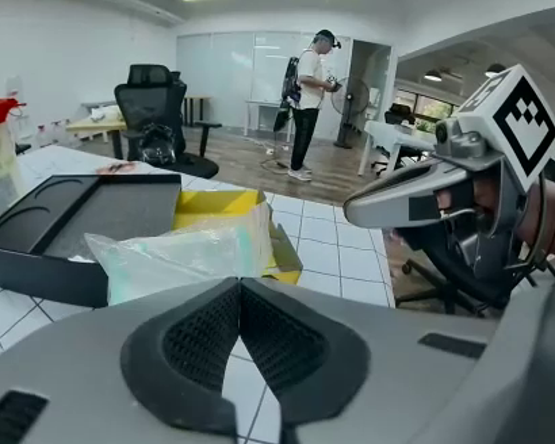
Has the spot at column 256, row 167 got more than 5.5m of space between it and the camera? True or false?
false
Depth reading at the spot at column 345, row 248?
approximately 0.4m
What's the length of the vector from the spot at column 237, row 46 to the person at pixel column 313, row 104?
approximately 3.3m
